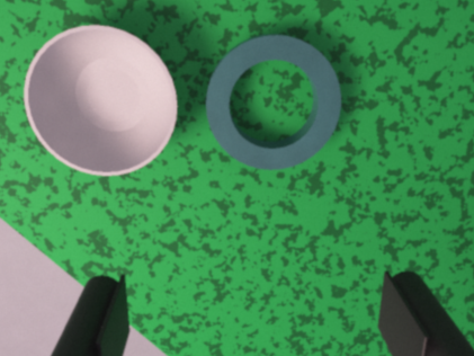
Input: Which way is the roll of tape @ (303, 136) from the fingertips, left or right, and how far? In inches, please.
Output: Probably 2.4 inches to the right.
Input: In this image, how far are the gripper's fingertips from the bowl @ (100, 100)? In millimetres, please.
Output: Something like 311 millimetres.
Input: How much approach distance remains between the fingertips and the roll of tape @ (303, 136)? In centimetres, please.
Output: 26.7 centimetres in the pointing direction.
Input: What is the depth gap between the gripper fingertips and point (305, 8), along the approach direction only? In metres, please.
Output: 0.292 metres ahead.
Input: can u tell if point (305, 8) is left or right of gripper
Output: The answer is right.
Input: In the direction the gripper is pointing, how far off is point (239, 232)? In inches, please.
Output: Point (239, 232) is 11.4 inches ahead.
